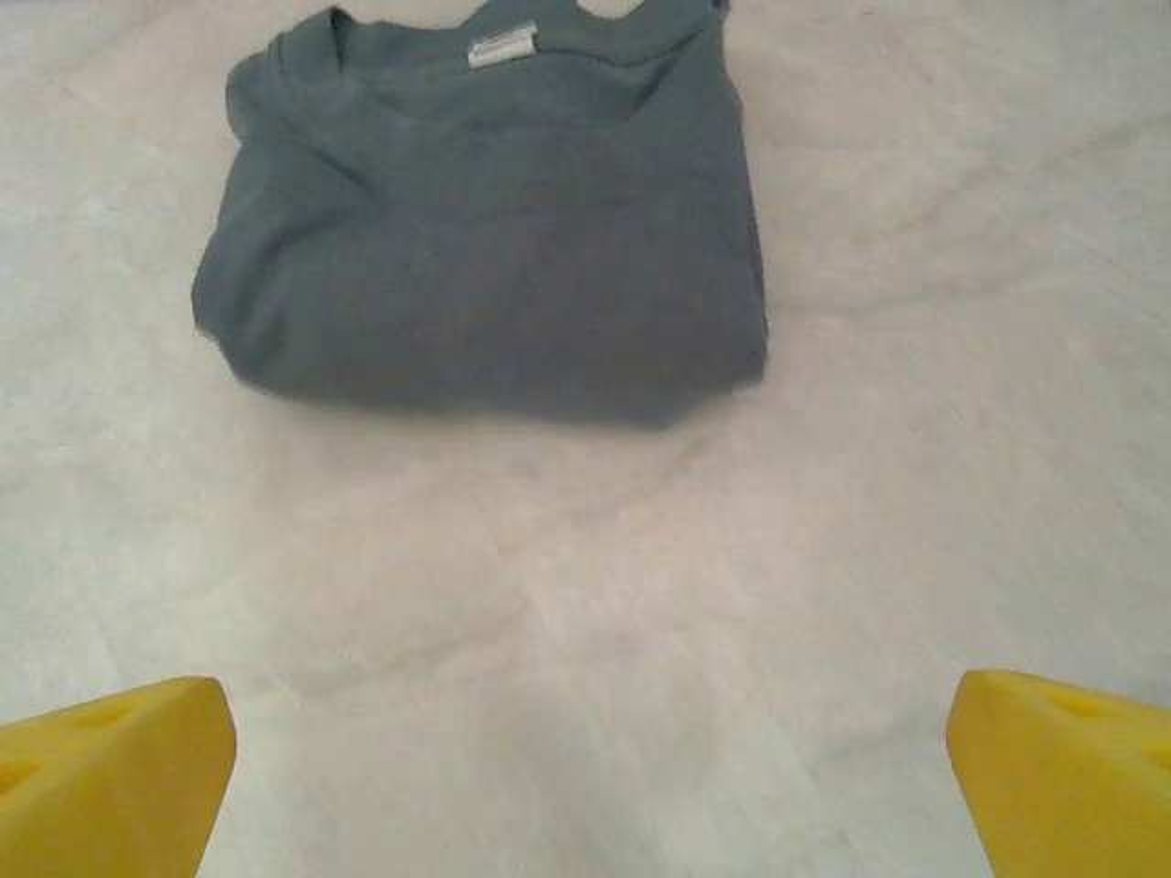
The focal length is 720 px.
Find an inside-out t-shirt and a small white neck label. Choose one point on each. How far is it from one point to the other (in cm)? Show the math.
Inside-out t-shirt: pixel (485, 238), depth ≈ 25.3 cm
Small white neck label: pixel (498, 44), depth ≈ 27.4 cm
Difference across the image ≈ 8.1 cm
Depth difference = 27.4 − 25.3 = 2.1 cm
Distance = √(difference across the image² + depth difference²) = √(8.1² + 2.1²) = 8.4 cm
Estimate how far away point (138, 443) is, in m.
0.29
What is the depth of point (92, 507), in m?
0.29
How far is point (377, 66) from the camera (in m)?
0.28
